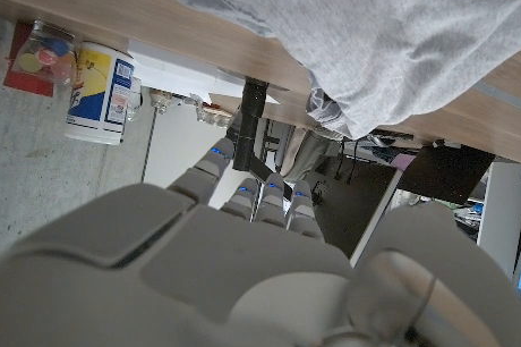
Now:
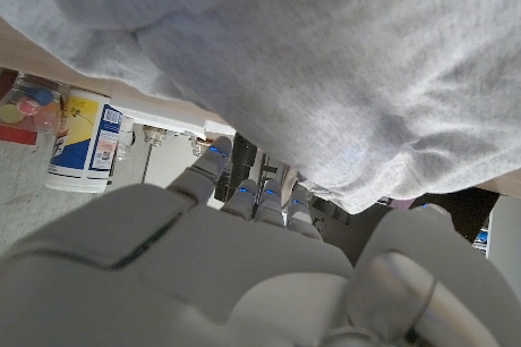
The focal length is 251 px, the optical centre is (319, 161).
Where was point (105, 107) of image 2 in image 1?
[118, 61]
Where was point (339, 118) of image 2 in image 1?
[349, 18]
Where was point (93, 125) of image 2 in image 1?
[107, 78]
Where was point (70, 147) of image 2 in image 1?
[87, 99]
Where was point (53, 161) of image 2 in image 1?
[71, 112]
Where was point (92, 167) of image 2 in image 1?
[107, 119]
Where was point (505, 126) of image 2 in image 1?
[480, 10]
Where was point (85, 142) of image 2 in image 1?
[100, 94]
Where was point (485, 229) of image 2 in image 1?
[480, 200]
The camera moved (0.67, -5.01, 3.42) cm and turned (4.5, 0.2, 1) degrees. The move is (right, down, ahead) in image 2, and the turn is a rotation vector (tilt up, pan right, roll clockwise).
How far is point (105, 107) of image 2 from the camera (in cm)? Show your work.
Same point in image 1: (118, 61)
Lens distortion: small, but non-square pixels can throw off triangulation
Depth ~ 60.3 cm
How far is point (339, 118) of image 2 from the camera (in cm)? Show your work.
Same point in image 1: (349, 18)
Lens distortion: small, but non-square pixels can throw off triangulation
Depth ~ 12.6 cm
